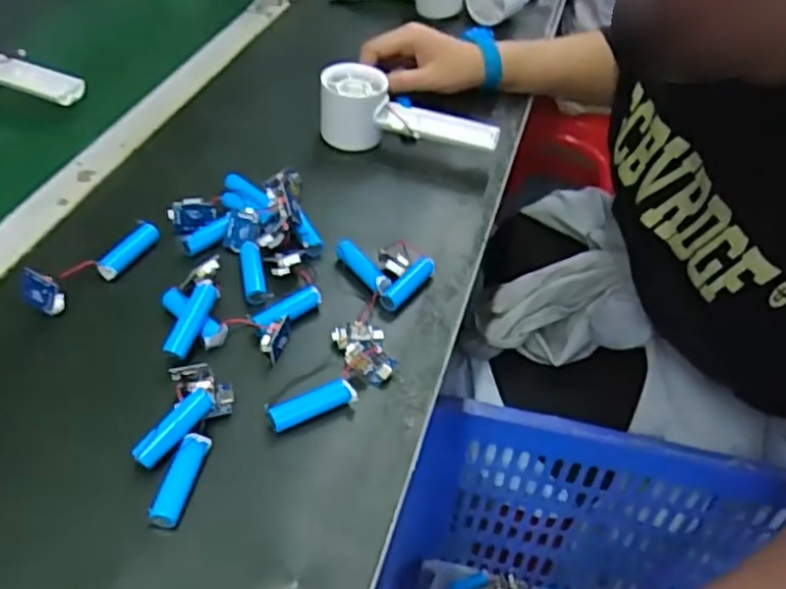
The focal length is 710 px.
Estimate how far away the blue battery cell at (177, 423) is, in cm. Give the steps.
Edge pixels: (137, 463), (209, 392)
Real size ≈ 5.6 cm
Size in the image = √((209 - 137)² + (463 - 392)²) = 101 px
Depth = focal length · real size / size in the image = 710 · 5.6 / 101 = 39.4 cm
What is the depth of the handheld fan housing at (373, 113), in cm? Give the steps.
Edge pixels: (320, 131), (500, 130)
Real size ≈ 15.8 cm
Size in the image = √((500 - 320)² + (131 - 130)²) = 180 px
Depth = focal length · real size / size in the image = 710 · 15.8 / 180 = 62.3 cm
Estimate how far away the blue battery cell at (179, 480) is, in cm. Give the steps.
Edge pixels: (199, 434), (158, 527)
Real size ≈ 5.5 cm
Size in the image = √((199 - 158)² + (527 - 434)²) = 102 px
Depth = focal length · real size / size in the image = 710 · 5.5 / 102 = 38.3 cm
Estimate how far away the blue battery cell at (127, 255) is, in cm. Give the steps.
Edge pixels: (101, 277), (155, 225)
Real size ≈ 5.3 cm
Size in the image = √((155 - 101)² + (277 - 225)²) = 75 px
Depth = focal length · real size / size in the image = 710 · 5.3 / 75 = 50.2 cm
